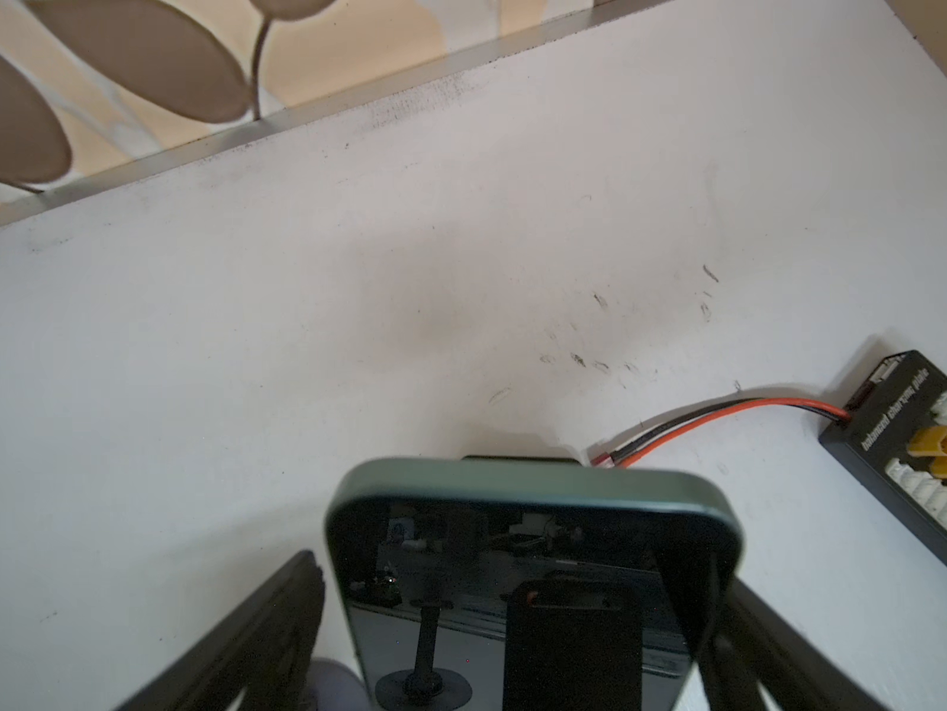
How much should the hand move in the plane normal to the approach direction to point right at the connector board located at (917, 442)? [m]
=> right 0.215 metres; down 0.046 metres
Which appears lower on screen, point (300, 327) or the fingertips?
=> the fingertips
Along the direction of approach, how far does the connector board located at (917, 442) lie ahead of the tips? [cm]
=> about 10.3 centimetres
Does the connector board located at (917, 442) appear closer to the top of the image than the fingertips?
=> yes
